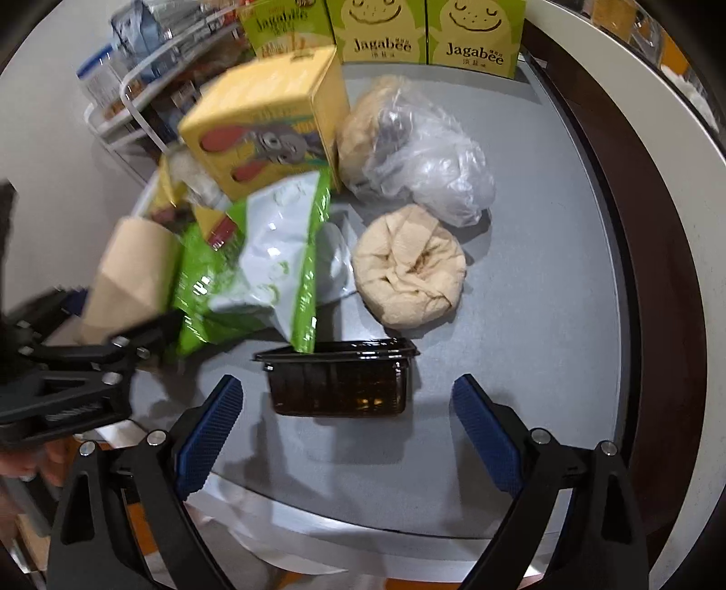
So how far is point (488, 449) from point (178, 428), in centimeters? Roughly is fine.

10 cm

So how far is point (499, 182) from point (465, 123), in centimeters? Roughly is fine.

7 cm

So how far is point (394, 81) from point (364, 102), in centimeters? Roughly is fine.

2 cm

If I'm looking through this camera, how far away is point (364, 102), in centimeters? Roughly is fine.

12 cm

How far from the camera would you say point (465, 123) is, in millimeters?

175 mm

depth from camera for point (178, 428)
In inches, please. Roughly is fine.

3 in

